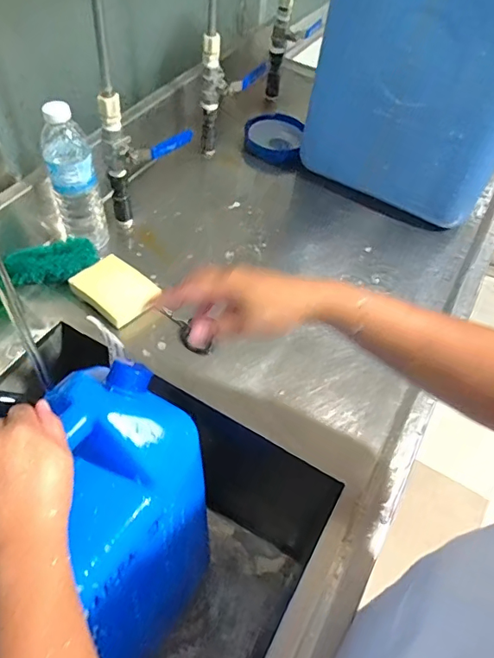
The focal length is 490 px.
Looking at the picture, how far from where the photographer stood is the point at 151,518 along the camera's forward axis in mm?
441

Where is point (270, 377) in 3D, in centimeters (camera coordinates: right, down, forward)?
(3.1, 6.4, 64.2)

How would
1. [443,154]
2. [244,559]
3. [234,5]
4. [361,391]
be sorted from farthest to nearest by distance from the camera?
[234,5] → [244,559] → [443,154] → [361,391]

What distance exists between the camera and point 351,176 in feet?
2.796

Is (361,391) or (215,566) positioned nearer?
(361,391)

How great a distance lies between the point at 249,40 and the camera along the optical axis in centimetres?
99.2

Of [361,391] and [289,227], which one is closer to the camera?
[361,391]

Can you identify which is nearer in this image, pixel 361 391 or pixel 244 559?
pixel 361 391

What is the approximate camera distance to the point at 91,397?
436 mm

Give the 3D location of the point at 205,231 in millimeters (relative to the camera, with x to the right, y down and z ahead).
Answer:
(-66, -156, 791)

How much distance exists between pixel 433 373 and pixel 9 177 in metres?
0.659

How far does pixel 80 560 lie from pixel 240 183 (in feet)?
2.277

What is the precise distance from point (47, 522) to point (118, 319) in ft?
1.151

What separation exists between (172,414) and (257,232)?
41.9 centimetres

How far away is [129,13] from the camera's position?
83.0 cm

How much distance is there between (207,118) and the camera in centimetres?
86.6

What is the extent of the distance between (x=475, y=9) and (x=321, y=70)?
221 mm

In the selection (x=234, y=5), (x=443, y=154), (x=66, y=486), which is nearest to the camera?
(x=66, y=486)

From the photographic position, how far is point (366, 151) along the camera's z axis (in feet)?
2.601

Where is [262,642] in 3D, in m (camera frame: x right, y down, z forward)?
(0.025, 0.492, 0.759)

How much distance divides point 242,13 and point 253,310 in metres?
0.885

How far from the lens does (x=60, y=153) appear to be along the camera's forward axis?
63.0 centimetres

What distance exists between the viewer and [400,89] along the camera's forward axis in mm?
699
